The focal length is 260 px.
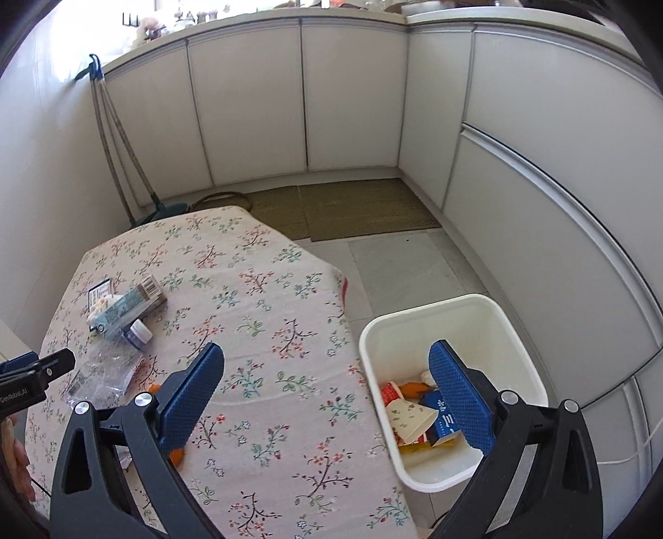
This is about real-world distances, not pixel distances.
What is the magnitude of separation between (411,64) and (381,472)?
3.743ft

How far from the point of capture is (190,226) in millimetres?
456

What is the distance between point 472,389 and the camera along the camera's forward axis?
7.0 cm

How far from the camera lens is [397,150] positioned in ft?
3.305

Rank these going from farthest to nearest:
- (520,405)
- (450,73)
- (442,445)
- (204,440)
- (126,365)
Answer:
(450,73) → (442,445) → (126,365) → (204,440) → (520,405)

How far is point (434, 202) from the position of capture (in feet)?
2.748

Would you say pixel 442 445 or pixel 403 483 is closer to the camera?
pixel 403 483

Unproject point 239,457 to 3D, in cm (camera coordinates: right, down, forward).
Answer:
(-9.1, 19.0, 20.4)

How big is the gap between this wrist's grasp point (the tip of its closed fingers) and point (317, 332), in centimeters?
18.4

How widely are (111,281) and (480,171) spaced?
2.903 ft

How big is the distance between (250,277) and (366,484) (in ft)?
1.038

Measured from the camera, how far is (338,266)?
29.98 inches

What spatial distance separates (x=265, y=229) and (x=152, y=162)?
78.7cm

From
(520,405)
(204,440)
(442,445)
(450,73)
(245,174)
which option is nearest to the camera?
(520,405)

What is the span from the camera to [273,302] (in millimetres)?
342

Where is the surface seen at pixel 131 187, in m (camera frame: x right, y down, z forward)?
(-0.869, -0.388, 0.844)

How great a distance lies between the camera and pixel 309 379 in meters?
0.268

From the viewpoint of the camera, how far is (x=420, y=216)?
0.933 metres

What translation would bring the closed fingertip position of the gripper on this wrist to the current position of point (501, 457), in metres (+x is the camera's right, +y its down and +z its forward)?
(0.042, 0.008, -0.090)

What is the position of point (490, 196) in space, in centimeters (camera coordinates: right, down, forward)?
(42.7, -20.3, 54.7)

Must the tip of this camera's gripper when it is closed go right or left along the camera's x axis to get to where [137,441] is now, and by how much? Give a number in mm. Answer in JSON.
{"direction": "left", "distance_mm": 52}

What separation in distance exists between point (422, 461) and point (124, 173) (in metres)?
1.393

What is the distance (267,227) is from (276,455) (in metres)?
0.391

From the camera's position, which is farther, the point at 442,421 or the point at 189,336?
the point at 442,421

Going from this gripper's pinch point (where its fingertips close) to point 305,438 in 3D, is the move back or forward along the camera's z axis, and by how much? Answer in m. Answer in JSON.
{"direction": "forward", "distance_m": 0.093}

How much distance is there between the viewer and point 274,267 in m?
0.396

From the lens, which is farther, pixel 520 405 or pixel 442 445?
pixel 442 445
